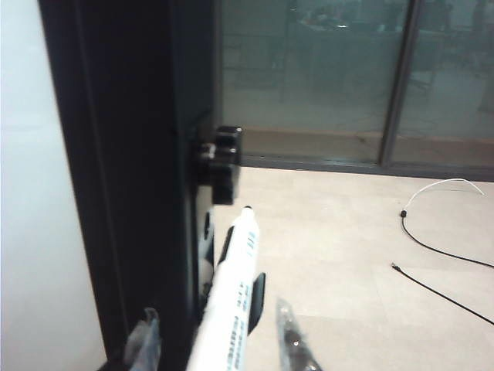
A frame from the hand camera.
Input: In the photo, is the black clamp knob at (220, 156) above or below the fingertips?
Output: above
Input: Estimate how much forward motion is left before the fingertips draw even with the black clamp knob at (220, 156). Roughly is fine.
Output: 17 millimeters
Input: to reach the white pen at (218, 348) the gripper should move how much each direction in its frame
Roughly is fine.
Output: right 0 millimeters, down 4 millimeters, back 5 millimeters
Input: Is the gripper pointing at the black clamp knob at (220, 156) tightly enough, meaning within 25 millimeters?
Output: no
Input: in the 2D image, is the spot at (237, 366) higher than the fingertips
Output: no
